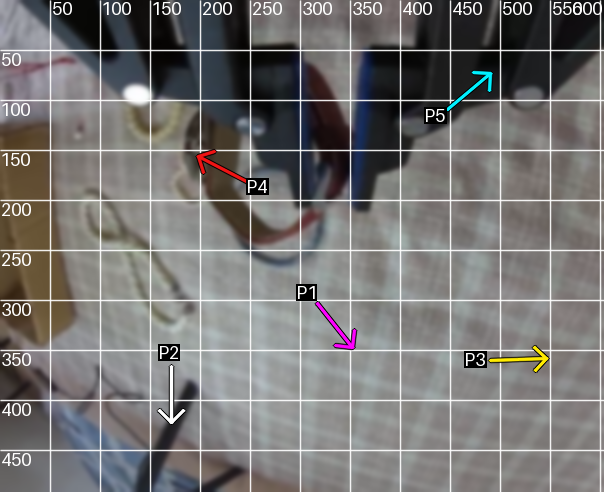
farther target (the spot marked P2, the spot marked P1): the spot marked P2
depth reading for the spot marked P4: 0.127 m
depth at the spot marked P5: 0.066 m
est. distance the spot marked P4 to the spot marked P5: 0.098 m
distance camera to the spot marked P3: 0.206 m
